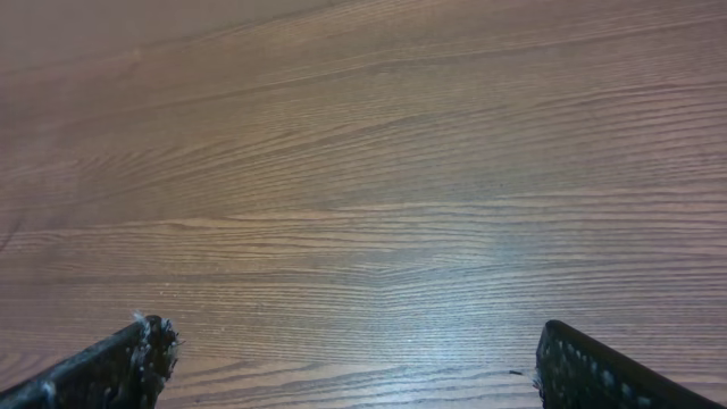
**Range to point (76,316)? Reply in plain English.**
The camera is separated from point (76,316) by 44.1 cm.

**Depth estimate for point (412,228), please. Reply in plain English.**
Point (412,228) has a depth from the camera of 38.6 cm.

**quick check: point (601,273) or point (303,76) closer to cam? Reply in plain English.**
Depth-wise, of point (601,273) and point (303,76), the nearer is point (601,273).

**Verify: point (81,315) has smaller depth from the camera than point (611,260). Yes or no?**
No.

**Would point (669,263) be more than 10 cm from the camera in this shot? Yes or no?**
Yes.

